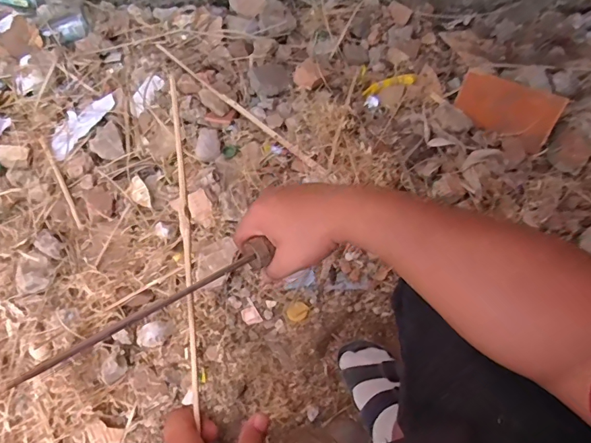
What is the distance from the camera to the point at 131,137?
965mm

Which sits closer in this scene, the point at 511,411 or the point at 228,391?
the point at 511,411

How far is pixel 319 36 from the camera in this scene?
107.3 centimetres

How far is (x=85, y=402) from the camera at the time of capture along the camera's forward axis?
712mm

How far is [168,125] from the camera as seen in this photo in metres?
0.95

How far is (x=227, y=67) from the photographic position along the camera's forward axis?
1.05 metres

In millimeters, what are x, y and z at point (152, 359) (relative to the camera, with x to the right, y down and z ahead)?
(-255, 247, 771)

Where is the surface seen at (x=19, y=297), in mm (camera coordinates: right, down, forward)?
(-525, 145, 816)

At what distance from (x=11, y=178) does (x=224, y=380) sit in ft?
2.09

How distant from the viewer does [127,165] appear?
0.92 metres

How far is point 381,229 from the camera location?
0.37 meters

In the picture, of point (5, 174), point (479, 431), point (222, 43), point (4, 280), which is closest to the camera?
point (479, 431)

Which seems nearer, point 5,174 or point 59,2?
point 5,174

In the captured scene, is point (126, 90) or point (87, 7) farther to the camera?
point (87, 7)

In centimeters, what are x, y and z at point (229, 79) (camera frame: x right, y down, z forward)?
(-15.9, -34.1, 103.6)

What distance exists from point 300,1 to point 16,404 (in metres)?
1.11

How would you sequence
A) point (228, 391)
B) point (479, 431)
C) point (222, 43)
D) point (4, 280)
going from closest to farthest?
point (479, 431) < point (228, 391) < point (4, 280) < point (222, 43)

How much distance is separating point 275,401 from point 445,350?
430 mm

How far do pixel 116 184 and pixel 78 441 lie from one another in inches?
19.16

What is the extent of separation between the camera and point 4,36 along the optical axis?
3.620 feet

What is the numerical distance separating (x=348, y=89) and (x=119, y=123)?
0.53 m

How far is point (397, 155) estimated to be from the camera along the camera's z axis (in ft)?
2.92

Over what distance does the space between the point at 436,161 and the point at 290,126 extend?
12.36 inches
